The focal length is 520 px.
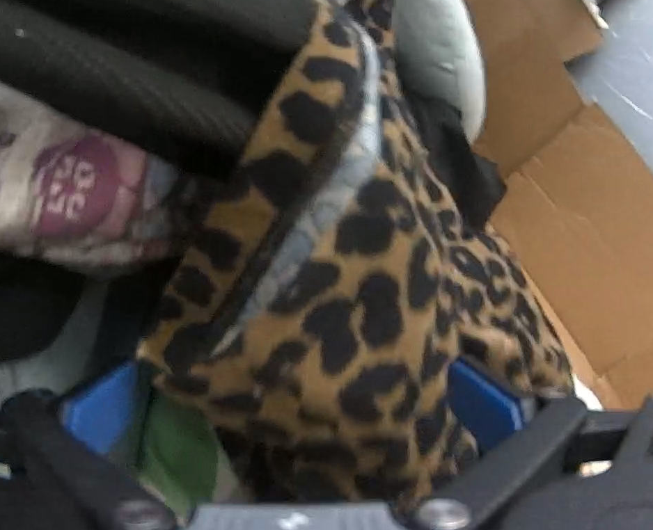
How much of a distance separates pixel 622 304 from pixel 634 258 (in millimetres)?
73

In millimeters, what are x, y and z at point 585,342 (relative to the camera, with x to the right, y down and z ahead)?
(401, 123, 715)

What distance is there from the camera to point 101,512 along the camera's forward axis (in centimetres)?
5.8

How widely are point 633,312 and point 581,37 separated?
398 millimetres

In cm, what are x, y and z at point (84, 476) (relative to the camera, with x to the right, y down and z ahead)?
(-3.5, 3.2, 6.5)

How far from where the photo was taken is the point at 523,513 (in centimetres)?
5.9

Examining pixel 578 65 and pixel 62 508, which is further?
pixel 578 65

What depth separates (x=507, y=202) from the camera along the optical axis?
2.417ft

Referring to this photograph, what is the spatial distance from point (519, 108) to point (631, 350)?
1.314 feet

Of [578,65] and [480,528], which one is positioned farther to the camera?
[578,65]

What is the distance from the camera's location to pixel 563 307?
0.725 metres

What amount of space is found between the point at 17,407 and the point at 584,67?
0.753 m

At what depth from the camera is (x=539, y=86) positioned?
63.3 centimetres

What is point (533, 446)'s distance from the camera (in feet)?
0.258

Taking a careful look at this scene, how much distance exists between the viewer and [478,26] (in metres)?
0.629

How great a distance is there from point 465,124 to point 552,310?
0.388 metres

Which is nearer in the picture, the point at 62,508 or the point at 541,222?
the point at 62,508

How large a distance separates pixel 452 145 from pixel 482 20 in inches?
11.94

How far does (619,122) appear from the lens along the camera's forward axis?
2.034 feet

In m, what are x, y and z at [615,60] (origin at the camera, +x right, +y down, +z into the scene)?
(0.410, -0.279, 0.595)

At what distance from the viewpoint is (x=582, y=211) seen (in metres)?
0.672
